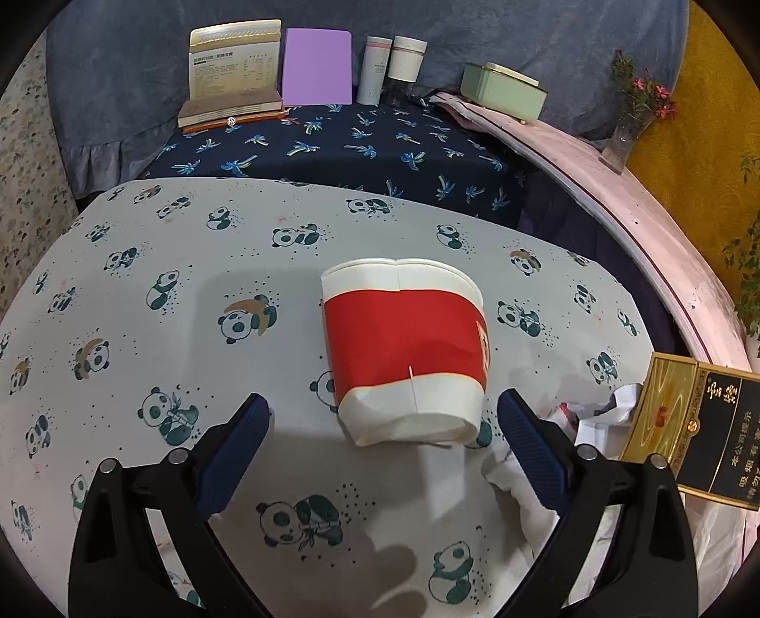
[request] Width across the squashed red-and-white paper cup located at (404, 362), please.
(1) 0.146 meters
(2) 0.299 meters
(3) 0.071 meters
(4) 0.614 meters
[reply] 3
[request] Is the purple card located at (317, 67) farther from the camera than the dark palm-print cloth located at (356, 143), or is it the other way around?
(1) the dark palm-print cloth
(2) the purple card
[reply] 2
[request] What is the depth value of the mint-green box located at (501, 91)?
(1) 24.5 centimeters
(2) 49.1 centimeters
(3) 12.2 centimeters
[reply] 2
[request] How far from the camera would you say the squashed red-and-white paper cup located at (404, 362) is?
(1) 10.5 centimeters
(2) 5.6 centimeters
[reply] 1
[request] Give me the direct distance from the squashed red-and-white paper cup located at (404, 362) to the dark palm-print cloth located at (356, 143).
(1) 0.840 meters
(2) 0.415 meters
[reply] 2
